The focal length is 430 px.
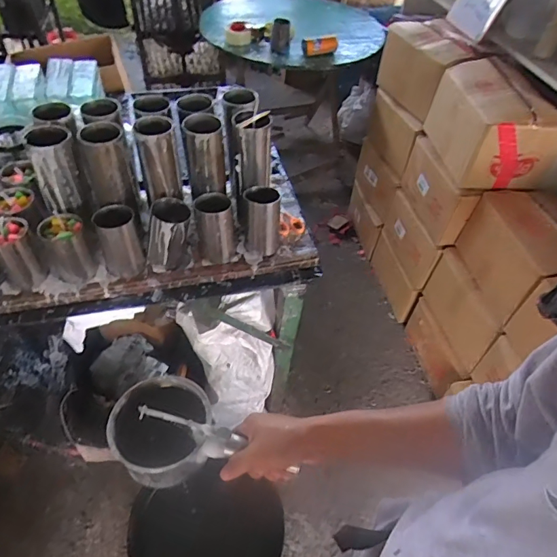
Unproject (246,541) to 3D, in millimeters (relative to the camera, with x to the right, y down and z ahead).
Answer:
(-72, 584, 966)

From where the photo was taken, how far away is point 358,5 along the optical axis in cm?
235.4

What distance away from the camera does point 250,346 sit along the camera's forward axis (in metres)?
1.06

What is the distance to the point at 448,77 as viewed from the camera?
1.40 metres

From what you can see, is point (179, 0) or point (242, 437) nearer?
point (242, 437)

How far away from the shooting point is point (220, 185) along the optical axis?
866 mm

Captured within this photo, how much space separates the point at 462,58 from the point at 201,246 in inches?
47.27

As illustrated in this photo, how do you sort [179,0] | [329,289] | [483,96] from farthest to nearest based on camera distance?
[179,0], [329,289], [483,96]

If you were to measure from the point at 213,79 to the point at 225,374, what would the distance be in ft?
6.41

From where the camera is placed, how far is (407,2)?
2.11 meters

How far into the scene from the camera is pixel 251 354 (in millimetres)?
1067

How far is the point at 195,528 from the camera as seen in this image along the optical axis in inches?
37.71

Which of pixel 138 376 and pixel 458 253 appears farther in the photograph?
pixel 458 253

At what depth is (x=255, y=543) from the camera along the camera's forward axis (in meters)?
0.97

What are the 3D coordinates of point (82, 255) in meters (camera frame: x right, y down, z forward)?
(-0.368, -0.043, 0.816)

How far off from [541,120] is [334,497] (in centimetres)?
125.0

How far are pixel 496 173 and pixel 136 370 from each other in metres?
1.18

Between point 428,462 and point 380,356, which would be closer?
point 428,462

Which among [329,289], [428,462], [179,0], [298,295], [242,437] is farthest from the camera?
[179,0]

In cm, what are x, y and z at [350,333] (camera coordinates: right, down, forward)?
(28.5, 21.5, 171.1)

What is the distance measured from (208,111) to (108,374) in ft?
2.52

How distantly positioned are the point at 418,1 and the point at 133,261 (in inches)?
79.02

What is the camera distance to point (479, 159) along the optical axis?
1248 mm
